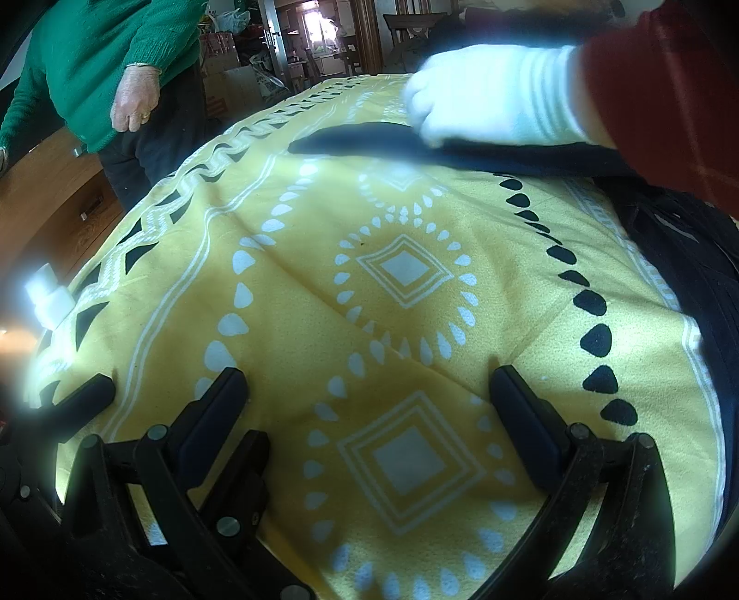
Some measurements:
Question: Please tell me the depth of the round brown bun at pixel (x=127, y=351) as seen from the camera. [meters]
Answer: round brown bun not found

Question: what is distance of the yellow patterned blanket at pixel (x=295, y=296) to the camera
[meters]
Answer: 0.129

Question: Distance between the spot at (x=136, y=344) and the spot at (x=593, y=365) please
[meters]
Answer: 0.230

